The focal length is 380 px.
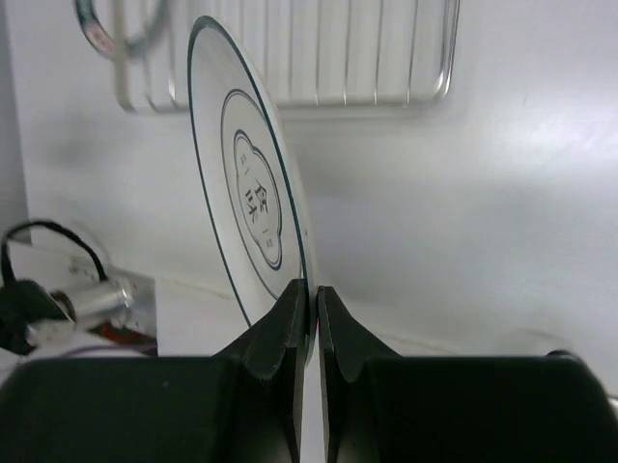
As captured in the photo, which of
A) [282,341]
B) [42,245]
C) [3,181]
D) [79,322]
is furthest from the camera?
[3,181]

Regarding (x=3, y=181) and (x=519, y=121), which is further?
(x=3, y=181)

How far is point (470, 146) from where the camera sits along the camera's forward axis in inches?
12.92

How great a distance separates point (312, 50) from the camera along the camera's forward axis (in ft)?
1.250

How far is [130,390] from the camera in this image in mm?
32

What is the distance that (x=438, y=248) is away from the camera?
355 millimetres

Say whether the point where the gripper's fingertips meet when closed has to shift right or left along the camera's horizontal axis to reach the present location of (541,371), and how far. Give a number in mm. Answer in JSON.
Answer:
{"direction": "right", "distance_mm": 22}

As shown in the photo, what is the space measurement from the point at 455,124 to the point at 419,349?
0.711ft

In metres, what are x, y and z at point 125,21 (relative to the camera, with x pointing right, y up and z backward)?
(-0.251, 0.282, -0.493)

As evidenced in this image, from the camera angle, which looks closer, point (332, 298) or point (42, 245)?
point (332, 298)

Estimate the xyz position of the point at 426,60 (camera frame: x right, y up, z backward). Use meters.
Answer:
(0.097, 0.156, -0.333)

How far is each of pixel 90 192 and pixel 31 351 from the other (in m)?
0.243

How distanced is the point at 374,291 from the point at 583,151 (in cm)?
21.7

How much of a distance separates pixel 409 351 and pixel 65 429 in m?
0.385

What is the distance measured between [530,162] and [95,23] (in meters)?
0.569

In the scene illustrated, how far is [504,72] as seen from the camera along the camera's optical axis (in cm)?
30.8

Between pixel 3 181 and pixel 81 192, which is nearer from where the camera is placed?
pixel 81 192

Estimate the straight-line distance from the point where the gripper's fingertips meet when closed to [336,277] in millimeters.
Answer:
262

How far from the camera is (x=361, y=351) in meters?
0.081

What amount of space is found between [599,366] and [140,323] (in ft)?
1.822

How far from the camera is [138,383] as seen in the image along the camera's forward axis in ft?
0.105

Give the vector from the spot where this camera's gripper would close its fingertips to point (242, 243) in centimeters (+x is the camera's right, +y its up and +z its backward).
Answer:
(-4.1, 1.7, -8.0)

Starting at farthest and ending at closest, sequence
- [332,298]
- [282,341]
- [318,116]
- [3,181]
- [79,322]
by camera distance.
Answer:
1. [3,181]
2. [79,322]
3. [318,116]
4. [332,298]
5. [282,341]

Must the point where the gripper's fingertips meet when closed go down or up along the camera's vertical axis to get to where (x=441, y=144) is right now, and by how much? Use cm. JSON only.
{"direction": "up", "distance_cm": 10.4}

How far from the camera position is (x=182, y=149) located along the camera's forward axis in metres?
0.483

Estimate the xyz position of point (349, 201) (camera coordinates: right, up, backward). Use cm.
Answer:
(3.4, 3.6, -38.8)

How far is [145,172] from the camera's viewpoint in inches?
20.49
